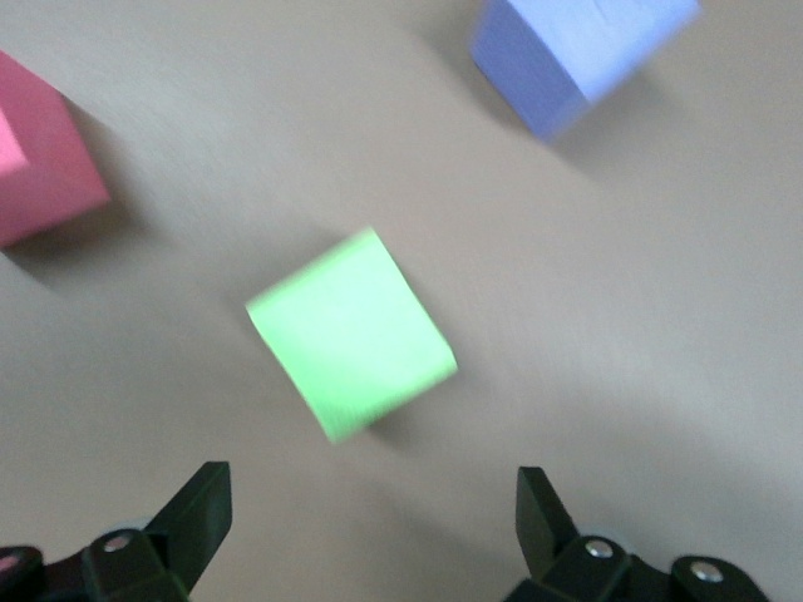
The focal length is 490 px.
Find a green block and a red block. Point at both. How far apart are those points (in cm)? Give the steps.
Green block: pixel (344, 322), depth: about 18.5 cm
Red block: pixel (52, 182), depth: about 19.9 cm
Offset across the image: about 13.6 cm
Depth offset = 19.9 - 18.5 = 1.4 cm
Straight-line distance = sqrt(offset across the image^2 + depth offset^2) = sqrt(13.6^2 + 1.4^2) = 13.7 cm
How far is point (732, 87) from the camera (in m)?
0.262
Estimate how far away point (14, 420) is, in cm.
23.6
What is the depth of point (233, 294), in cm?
24.3
